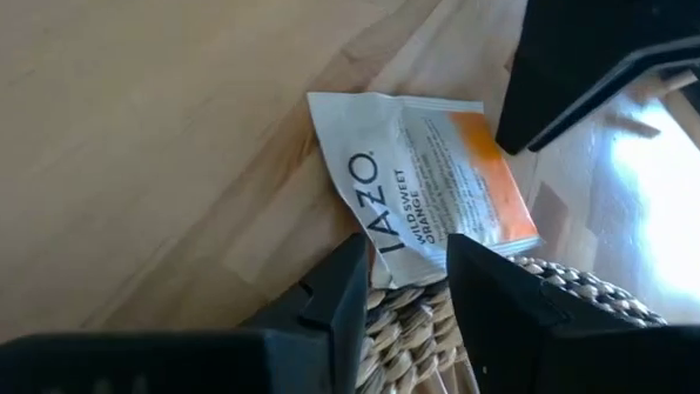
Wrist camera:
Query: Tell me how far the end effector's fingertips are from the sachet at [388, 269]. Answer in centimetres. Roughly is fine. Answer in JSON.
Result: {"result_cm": 1}
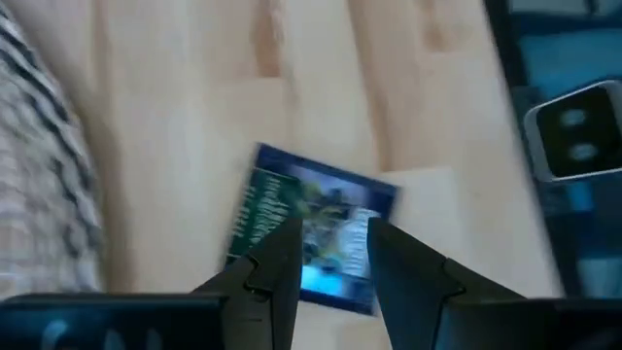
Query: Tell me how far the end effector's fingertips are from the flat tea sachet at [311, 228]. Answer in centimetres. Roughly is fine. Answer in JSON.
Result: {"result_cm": 4}
